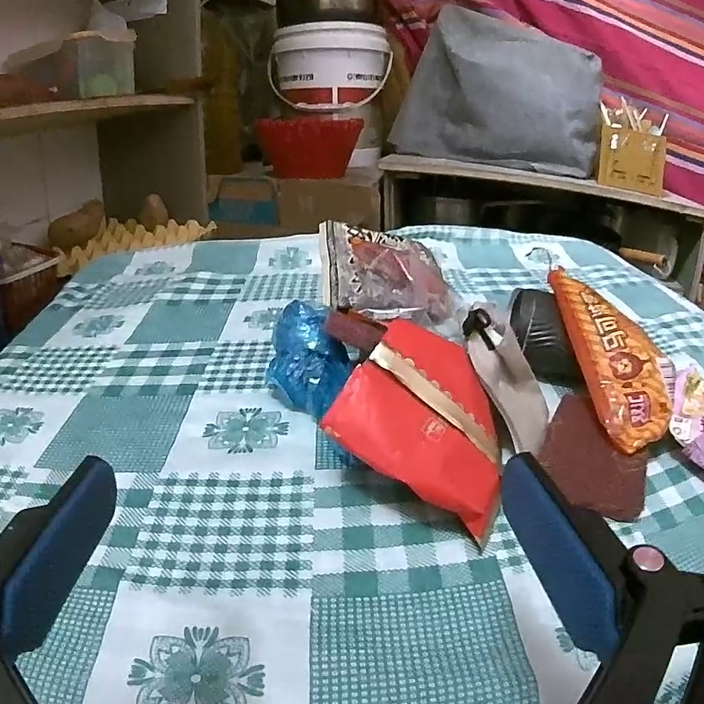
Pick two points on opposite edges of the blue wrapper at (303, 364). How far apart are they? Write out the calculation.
Actual size ~ 4.9 cm
Endpoints: (284, 402), (323, 328)
Apparent size = sqrt((323 - 284)**2 + (402 - 328)**2) = 84 px
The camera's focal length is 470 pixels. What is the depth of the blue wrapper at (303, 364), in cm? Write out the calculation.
Depth = focal length * actual size / apparent size = 470 * 4.9 / 84 = 27.4 cm
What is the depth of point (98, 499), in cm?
9.6
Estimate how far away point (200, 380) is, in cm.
31.4
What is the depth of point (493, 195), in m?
1.026
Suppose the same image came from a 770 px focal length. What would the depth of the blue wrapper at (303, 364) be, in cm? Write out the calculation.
Depth = focal length * actual size / apparent size = 770 * 4.9 / 84 = 44.9 cm
